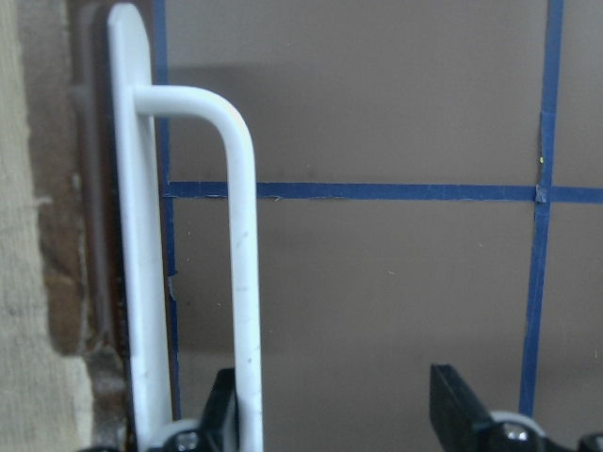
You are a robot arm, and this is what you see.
<question>How does the arm need to move the fingertips, in the gripper frame, to reach the white bar handle at (138, 101), in centimetres?</question>
<answer>6.9 cm left / 10.3 cm up / 0.0 cm back</answer>
